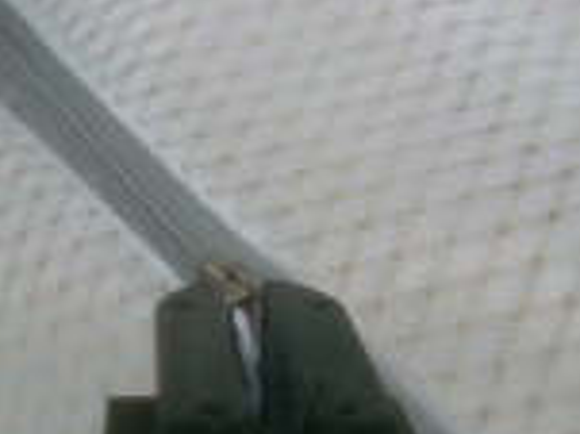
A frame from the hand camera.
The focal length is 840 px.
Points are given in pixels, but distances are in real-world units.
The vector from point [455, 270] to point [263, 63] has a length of 6 cm.
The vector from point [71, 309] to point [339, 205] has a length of 6 cm.
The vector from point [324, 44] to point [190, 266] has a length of 5 cm.
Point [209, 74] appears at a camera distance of 18 cm.
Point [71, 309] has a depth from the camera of 17 cm.
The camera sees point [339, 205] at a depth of 17 cm.
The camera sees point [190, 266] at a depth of 17 cm.
